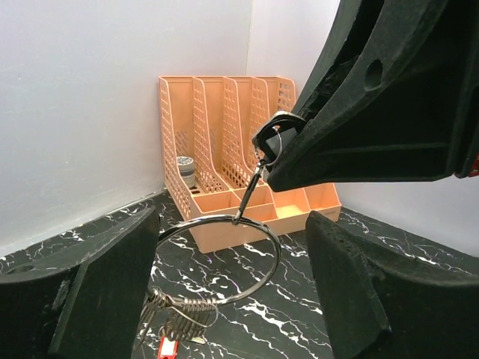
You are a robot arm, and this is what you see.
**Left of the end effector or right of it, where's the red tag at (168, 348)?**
left

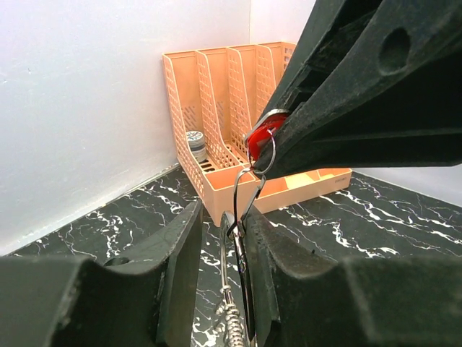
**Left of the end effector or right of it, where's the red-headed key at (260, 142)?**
right

